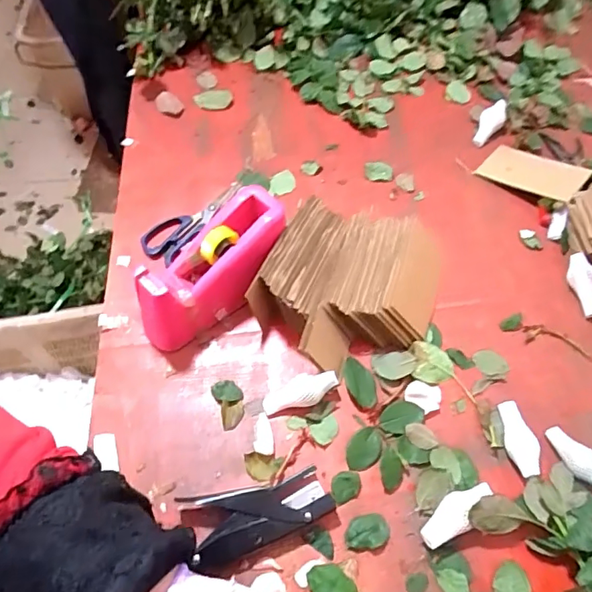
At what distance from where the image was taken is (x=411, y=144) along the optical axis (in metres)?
0.767

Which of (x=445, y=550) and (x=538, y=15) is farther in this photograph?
(x=538, y=15)

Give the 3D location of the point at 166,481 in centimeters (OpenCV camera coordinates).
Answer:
(-13.4, 19.2, 52.0)

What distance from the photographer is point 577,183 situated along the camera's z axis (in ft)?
2.271

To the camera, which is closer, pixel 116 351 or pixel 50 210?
pixel 116 351

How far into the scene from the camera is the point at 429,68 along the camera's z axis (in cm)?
85.8

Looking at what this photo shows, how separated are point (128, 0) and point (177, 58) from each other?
0.723 ft

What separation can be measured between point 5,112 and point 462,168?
189.2cm

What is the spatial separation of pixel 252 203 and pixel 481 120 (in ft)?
1.371

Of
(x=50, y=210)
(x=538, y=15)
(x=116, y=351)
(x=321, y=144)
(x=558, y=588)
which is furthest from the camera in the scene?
(x=50, y=210)

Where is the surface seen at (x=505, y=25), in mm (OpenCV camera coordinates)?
(376, -487, 902)

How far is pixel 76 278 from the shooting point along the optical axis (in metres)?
1.406

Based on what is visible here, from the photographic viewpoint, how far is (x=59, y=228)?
67.75 inches

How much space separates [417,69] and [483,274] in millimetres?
417

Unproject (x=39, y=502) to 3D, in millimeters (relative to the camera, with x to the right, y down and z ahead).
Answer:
(-142, 115, 279)

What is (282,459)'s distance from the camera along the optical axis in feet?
1.732

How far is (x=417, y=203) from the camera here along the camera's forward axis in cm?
71.5

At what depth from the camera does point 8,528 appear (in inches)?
10.80

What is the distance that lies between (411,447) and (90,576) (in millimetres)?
355

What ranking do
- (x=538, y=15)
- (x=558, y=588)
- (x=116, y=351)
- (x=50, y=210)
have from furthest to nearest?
(x=50, y=210) > (x=538, y=15) > (x=116, y=351) > (x=558, y=588)

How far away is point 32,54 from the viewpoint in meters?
1.711

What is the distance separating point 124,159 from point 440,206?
489mm

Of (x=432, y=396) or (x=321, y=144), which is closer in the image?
(x=432, y=396)
